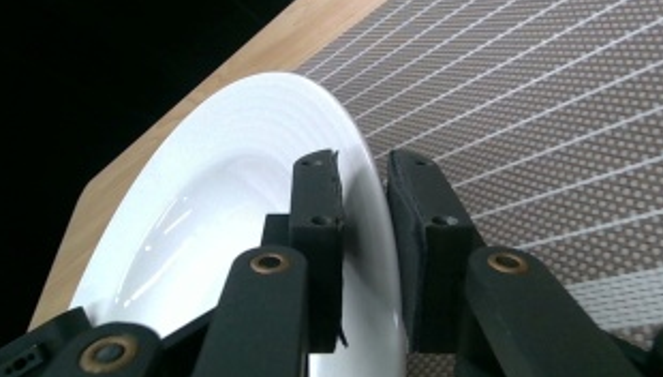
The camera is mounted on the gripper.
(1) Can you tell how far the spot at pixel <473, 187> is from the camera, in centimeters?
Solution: 14.5 centimetres
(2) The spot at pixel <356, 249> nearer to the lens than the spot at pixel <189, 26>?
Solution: yes
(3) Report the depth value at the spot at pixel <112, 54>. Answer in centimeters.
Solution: 129.0 centimetres
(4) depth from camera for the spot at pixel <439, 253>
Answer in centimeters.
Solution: 7.6 centimetres
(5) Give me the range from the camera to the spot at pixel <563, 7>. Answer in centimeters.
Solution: 14.5 centimetres
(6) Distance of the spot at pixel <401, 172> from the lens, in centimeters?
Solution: 9.4 centimetres
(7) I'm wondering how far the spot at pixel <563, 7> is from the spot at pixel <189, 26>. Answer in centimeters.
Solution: 130.3 centimetres
